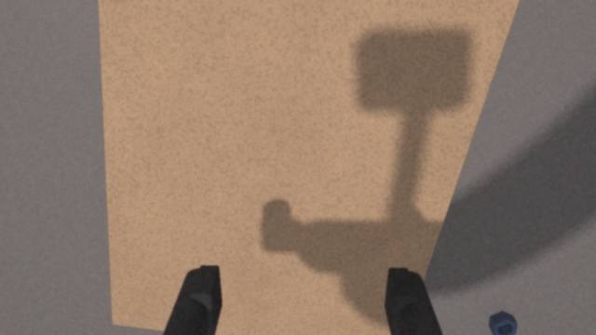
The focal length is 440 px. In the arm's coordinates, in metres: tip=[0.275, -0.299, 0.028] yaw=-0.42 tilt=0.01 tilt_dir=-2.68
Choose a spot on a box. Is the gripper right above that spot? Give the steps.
Box: pixel (286, 150)
Going straight down, the gripper lands at: (305, 172)
Gap right in the image ≈ -0.012 m
Gap up in the image ≈ 0.014 m
Image right, in the arm's axes = (cos(yaw), sin(yaw)) = (cos(-0.42), sin(-0.42)) = (0.913, -0.408)
Image up, in the arm's axes = (-sin(yaw), cos(yaw)) = (0.408, 0.913)
Move = gap right × image right + gap up × image up = -0.012 × (0.913, -0.408) + 0.014 × (0.408, 0.913) = (-0.005, 0.018) m
Goal = tip + move = (0.275, -0.299) + (-0.005, 0.018) = (0.270, -0.281) m
Length of the move = √((-0.005)² + 0.018²) = 0.019 m
Lined up (within 0.02 m)? 0.019 < 0.02, so yes
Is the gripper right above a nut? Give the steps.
Nut: pixel (501, 320)
Going straight down, the gripper lands at: (305, 172)
Gap right in the image ≈ 0.163 m
Gap up in the image ≈ -0.158 m
Image right, in the arm's axes = (cos(yaw), sin(yaw)) = (cos(-0.42), sin(-0.42)) = (0.913, -0.408)
Image up, in the arm's axes = (-sin(yaw), cos(yaw)) = (0.408, 0.913)
Move = gap right × image right + gap up × image up = 0.163 × (0.913, -0.408) + (-0.158) × (0.408, 0.913) = (0.084, -0.211) m
Goal = tip + move = (0.275, -0.299) + (0.084, -0.211) = (0.359, -0.510) m
Length of the move = √(0.084² + (-0.211)²) = 0.227 m
Lined up (within 0.02 m)? 0.227 ≥ 0.02, so no
